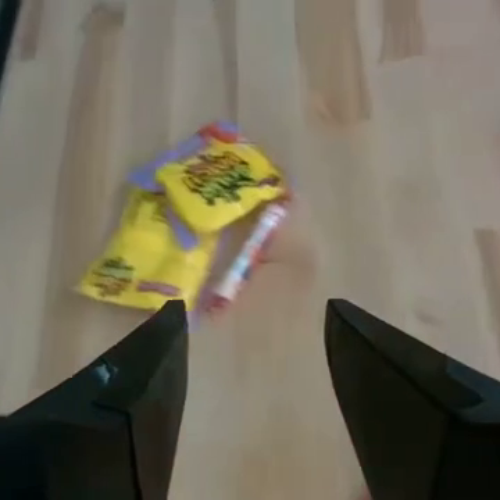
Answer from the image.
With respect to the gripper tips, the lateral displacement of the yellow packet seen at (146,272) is 0.055 m left.
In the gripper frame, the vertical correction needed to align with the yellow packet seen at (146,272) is 0.046 m down.
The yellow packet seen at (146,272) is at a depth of 0.251 m.
